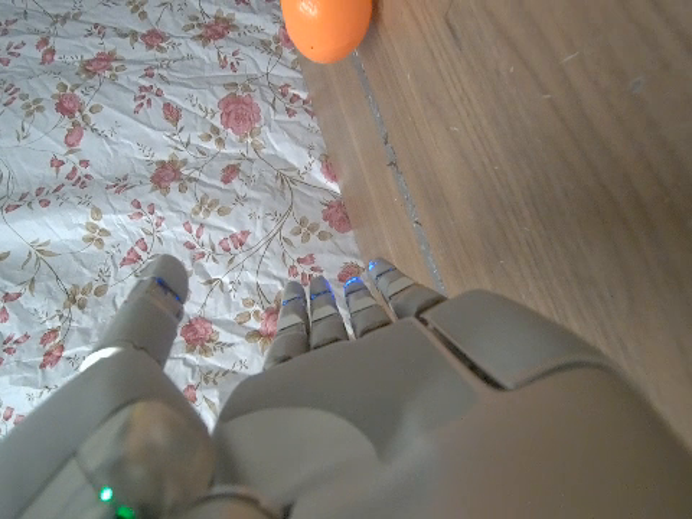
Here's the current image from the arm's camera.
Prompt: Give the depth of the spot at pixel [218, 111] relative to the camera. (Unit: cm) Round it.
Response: About 60 centimeters.

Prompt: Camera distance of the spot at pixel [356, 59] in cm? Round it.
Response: About 34 centimeters.

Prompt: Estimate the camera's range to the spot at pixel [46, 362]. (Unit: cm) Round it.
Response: About 44 centimeters.

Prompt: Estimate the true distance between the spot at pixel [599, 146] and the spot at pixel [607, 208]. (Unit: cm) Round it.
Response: About 2 centimeters.

